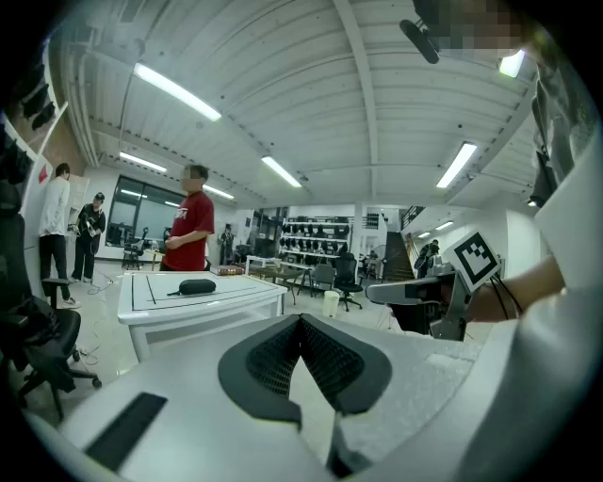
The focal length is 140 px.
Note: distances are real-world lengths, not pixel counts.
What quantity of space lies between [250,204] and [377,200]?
4.595 metres

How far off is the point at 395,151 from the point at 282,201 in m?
3.879

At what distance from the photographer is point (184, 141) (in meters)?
2.070

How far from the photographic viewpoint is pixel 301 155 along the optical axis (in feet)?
8.563

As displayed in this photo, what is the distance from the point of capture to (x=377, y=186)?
10.939ft

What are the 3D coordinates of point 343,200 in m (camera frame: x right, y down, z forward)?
(1.286, -1.294, 4.146)

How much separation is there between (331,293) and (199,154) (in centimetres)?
411.1

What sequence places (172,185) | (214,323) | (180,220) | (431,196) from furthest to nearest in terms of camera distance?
(172,185)
(431,196)
(180,220)
(214,323)

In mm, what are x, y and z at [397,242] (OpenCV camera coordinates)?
(4584, 7, 6056)

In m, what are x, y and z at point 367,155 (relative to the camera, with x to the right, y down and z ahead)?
(1.246, -1.623, 2.277)

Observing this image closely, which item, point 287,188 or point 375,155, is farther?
point 287,188

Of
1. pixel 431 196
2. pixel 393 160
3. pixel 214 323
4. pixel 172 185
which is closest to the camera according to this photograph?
pixel 214 323

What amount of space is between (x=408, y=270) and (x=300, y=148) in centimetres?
615.0

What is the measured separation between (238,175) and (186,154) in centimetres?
150.4

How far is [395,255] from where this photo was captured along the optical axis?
18.496 feet

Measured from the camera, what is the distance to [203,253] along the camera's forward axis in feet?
3.478

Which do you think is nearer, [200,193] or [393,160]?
[200,193]

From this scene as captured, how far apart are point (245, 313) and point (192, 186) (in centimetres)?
111.2

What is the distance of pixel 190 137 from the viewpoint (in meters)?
1.998

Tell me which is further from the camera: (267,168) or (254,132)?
(267,168)

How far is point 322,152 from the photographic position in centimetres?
244.8

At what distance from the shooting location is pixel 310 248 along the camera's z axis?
3882mm

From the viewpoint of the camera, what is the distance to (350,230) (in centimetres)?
364.1
